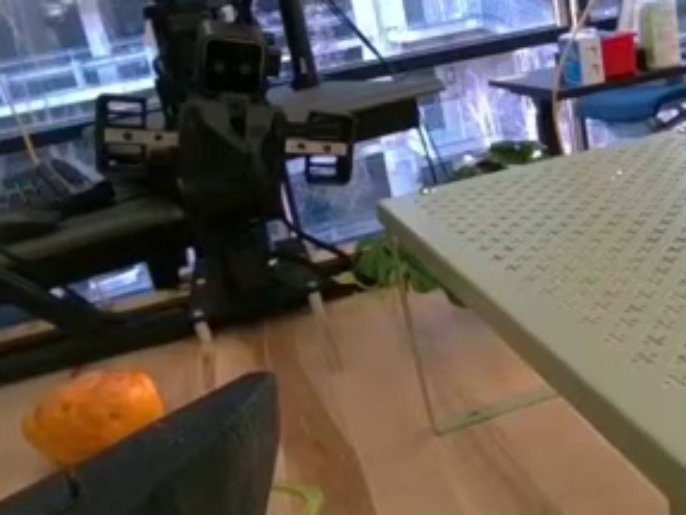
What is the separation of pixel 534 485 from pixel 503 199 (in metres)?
0.16

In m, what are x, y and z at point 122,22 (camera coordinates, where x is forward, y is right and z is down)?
(3.593, -0.947, -1.033)

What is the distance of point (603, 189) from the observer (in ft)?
1.21

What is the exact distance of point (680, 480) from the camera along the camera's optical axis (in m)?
0.15

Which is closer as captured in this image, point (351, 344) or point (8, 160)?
point (351, 344)

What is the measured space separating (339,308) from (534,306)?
49.6cm

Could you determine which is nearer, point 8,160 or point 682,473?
point 682,473

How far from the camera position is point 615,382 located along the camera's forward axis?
187 mm

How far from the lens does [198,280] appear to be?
0.80 meters

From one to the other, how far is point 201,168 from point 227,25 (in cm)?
11.3

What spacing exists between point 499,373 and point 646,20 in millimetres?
2213

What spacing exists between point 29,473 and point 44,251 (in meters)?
0.48

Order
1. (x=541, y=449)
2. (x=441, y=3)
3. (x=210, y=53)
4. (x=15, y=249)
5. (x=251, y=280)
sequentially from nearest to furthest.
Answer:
(x=541, y=449), (x=210, y=53), (x=251, y=280), (x=15, y=249), (x=441, y=3)

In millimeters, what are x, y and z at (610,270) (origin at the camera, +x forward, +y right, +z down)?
(263, 96, 5)

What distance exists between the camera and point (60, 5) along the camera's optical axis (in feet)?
11.73

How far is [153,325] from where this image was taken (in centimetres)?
76.1

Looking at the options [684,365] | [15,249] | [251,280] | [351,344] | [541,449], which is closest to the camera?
[684,365]

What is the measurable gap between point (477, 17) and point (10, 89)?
2101 mm

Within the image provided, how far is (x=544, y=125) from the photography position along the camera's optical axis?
8.576 ft

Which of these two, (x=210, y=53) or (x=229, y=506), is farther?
(x=210, y=53)

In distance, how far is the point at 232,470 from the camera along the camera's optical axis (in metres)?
0.09

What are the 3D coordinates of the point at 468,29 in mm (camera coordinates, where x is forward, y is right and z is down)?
(3529, 587, -1053)

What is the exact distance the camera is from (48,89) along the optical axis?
3.65 m
